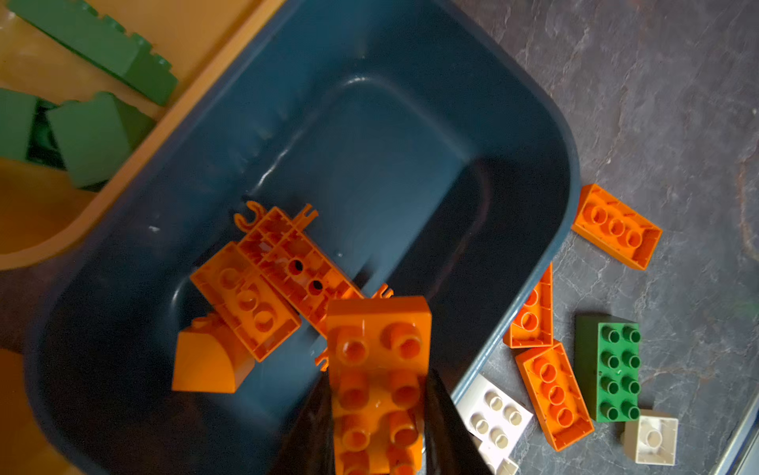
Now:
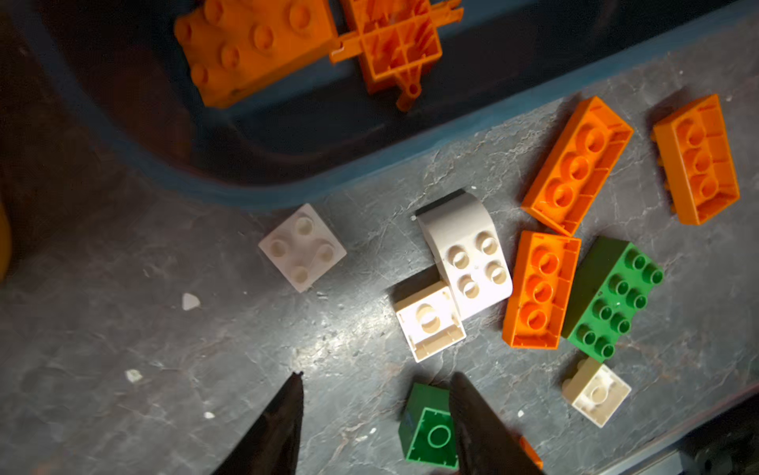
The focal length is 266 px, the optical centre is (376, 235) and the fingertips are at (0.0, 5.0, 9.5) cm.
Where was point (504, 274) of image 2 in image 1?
[517, 414]
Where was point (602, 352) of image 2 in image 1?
[630, 415]
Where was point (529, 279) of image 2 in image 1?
[541, 387]
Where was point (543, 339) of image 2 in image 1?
[579, 424]
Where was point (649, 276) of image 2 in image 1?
[628, 337]
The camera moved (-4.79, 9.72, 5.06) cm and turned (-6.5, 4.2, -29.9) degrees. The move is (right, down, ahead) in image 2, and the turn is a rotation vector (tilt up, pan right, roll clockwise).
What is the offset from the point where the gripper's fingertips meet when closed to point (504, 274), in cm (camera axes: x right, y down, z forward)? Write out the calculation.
Match in image 1: (517, 414)
Lens distortion: small
With the camera's turn undone = (517, 414) rotated by (6.5, -4.2, 29.9) degrees = (395, 407)
Disparity in y = 407 − 274 = 133 px
Pixels from centre = 407 − 235 = 172 px
Depth = (focal length × move down − pixels from centre × move ahead) / disparity = (266 × 9.72 − 172 × 5.06) / 133 = (2585.52 − 870.32) / 133 = 1715.2 / 133 = 12.9 cm
Right of the camera = (x − centre x) × depth / focal length = (504 − 376) × 12.9 / 266 = 6.2 cm
Down from the camera = (y − centre y) × depth / focal length = (274 − 235) × 12.9 / 266 = 1.9 cm
From the fingertips = (right, down, depth) − fingertips = (6.2, 1.9, 12.9) − (0.0, 5.0, 9.5) = (6.2, -3.1, 3.4) cm
Between the fingers? no
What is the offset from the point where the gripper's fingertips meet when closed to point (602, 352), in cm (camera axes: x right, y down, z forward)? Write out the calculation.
Match in image 1: (630, 415)
Lens distortion: small
With the camera's turn undone = (630, 415) rotated by (6.5, -4.2, 29.9) degrees = (479, 450)
Disparity in x = 479 − 602 = -123 px
Pixels from centre = 479 − 376 = 103 px
Depth = (focal length × move right − pixels from centre × move ahead) / disparity = (266 × (-4.79) − 103 × 5.06) / (-123) = (-1274.14 − 521.18) / (-123) = -1795.32 / (-123) = 14.6 cm
Right of the camera ≈ 12.5 cm
Down from the camera ≈ 6.0 cm
From the fingertips = (right, down, depth) − fingertips = (12.5, 6.0, 14.6) − (0.0, 5.0, 9.5) = (12.5, 1.0, 5.1) cm
Between the fingers? no
